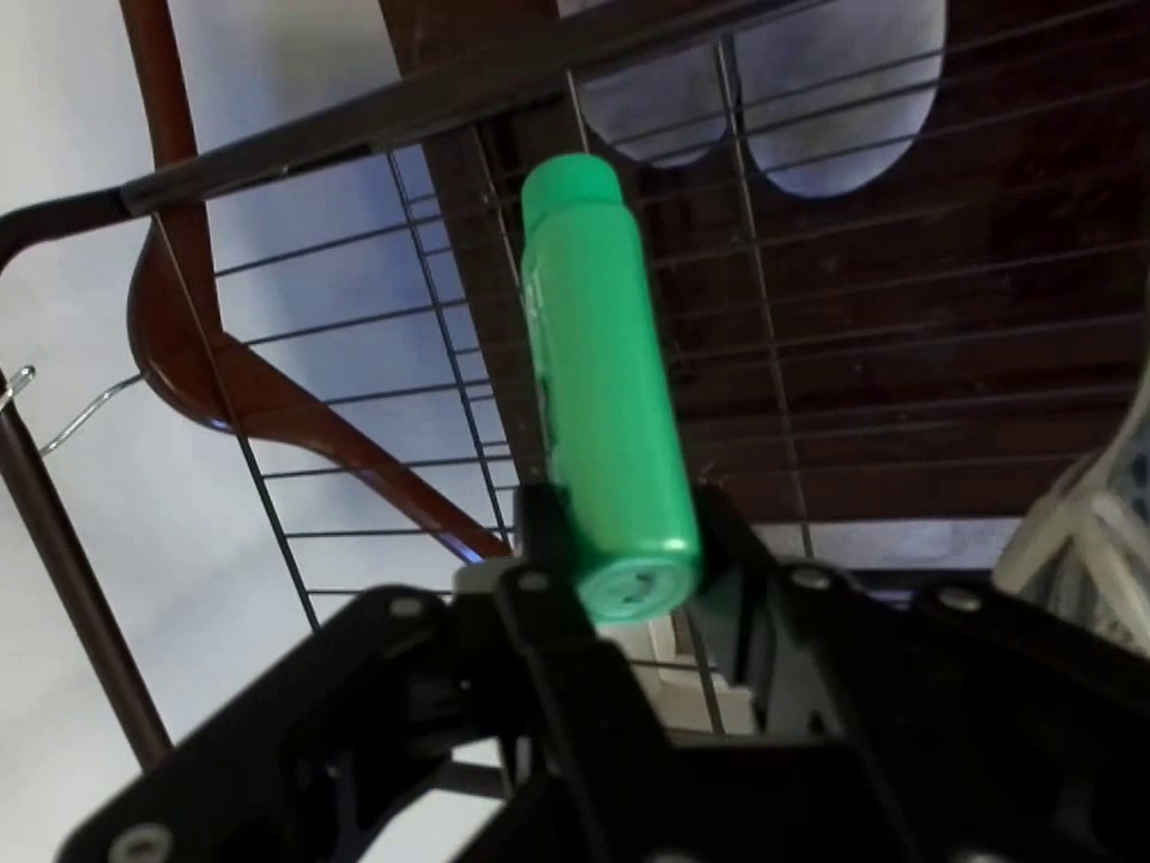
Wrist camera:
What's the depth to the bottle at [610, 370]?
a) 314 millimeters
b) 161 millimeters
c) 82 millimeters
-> b) 161 millimeters
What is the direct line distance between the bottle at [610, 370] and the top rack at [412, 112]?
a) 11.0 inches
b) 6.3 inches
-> b) 6.3 inches
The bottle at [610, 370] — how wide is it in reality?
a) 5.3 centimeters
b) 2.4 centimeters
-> b) 2.4 centimeters
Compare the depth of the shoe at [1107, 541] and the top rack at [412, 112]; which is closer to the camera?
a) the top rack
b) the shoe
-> b) the shoe
